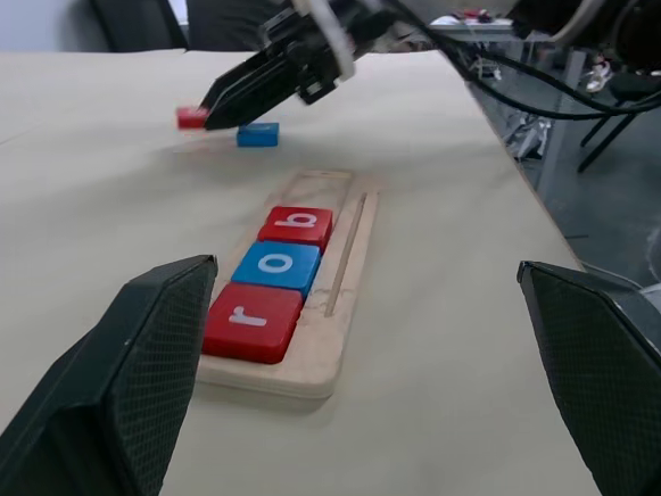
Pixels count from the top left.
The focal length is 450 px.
How far is the spot at <347, 75> from where the picture was taken in inches? Roughly is fine. Use a full sentence.
The distance between the lens and the spot at <347, 75> is 10in.
What distance separates the spot at <350, 17> from the camera in inches? Roughly is fine. Use a full sentence.
Along the camera's viewing axis, the spot at <350, 17> is 9in out.
Can you tell if the spot at <627, 11> is more than 20in away from the camera? (yes/no)
No
What's the depth to the spot at <305, 48> in inches? Roughly is fine. Use a full sentence.
From the lens, the spot at <305, 48> is about 10in away.
depth check: the spot at <637, 364> vs the spot at <298, 90>, which is farther
Use a full sentence.
Seen from the camera, of the spot at <637, 364> and the spot at <298, 90> the further one is the spot at <298, 90>.
Could you check if the spot at <304, 339> is closer to the camera than 2.7in? (yes/no)
No
